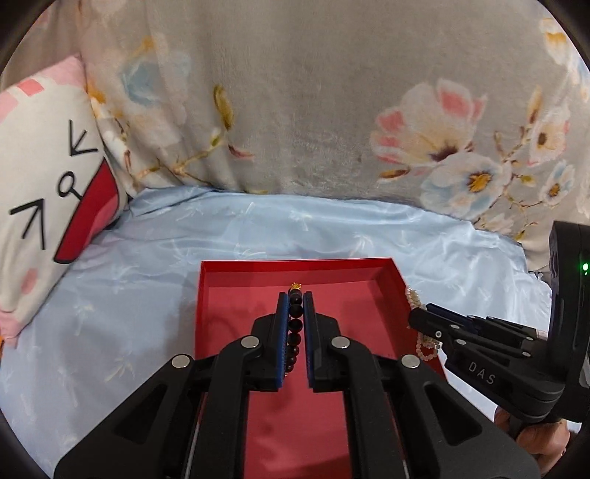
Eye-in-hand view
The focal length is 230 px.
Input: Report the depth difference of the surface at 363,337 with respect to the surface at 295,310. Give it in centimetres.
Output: 12.7
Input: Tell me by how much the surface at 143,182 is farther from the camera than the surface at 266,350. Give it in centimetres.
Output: 26.9
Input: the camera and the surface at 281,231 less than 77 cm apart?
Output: yes
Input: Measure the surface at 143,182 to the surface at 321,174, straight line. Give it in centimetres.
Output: 32.5
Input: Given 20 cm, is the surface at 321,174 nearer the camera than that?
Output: no
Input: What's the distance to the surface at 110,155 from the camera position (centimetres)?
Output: 28.7
